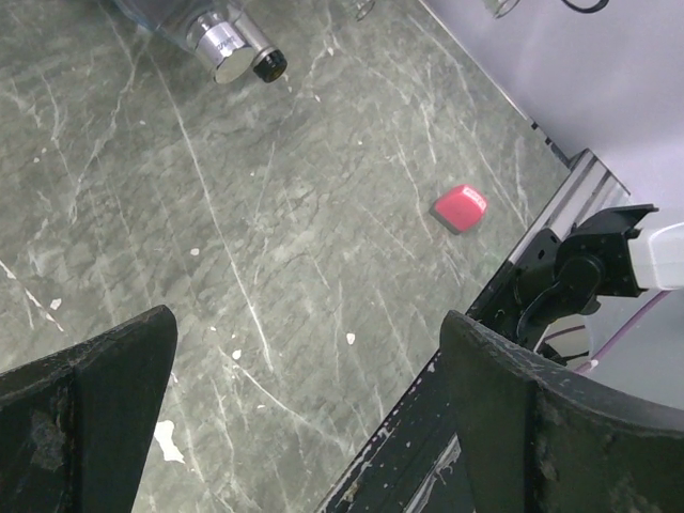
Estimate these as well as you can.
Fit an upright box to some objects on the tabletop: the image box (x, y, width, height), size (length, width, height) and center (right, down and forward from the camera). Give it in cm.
- red plastic object: [430, 185, 57, 49], [4.5, 2.1, 5.2], [12.3, -4.9, 50.0] cm

